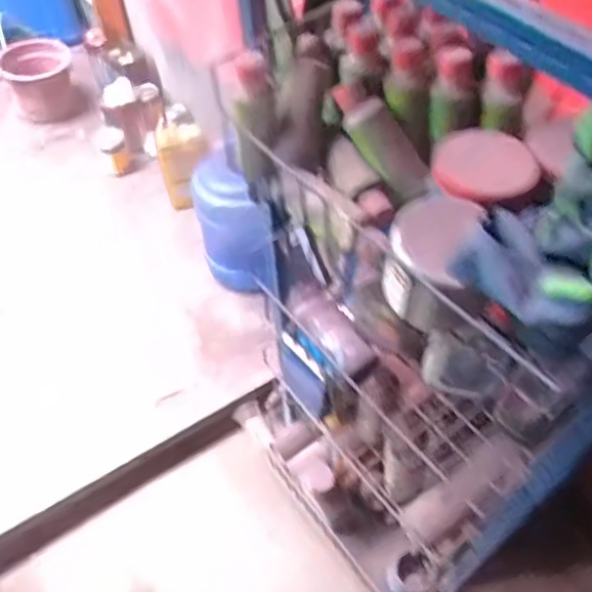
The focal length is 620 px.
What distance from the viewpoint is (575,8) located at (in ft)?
2.62

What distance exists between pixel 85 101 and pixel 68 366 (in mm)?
1104

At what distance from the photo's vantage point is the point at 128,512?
1.44m

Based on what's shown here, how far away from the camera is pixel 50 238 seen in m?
2.04

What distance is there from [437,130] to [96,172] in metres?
1.73

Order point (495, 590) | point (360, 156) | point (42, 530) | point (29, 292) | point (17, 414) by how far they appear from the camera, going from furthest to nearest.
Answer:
point (29, 292)
point (17, 414)
point (42, 530)
point (495, 590)
point (360, 156)

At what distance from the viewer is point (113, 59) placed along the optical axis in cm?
234.3

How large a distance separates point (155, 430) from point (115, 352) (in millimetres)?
283

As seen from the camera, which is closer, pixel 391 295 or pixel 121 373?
pixel 391 295

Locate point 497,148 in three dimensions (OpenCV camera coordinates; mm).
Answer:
(205, -151, 630)

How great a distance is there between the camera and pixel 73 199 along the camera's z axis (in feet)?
6.94

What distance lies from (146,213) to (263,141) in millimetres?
1482

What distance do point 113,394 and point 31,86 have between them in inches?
50.34

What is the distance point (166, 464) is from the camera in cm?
149.7

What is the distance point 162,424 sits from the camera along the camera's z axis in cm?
167.6

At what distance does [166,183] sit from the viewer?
6.901 feet

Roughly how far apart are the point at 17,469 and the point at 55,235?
2.566 ft

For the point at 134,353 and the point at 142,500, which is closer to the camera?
the point at 142,500

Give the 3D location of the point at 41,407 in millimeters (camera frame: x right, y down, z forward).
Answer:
(-703, 307, 1706)

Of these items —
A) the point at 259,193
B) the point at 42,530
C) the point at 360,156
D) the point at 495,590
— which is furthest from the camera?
the point at 42,530

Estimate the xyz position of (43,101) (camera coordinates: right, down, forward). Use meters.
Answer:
(-0.941, -0.723, 2.300)

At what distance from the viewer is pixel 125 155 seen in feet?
7.14

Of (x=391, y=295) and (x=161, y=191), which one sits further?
(x=161, y=191)
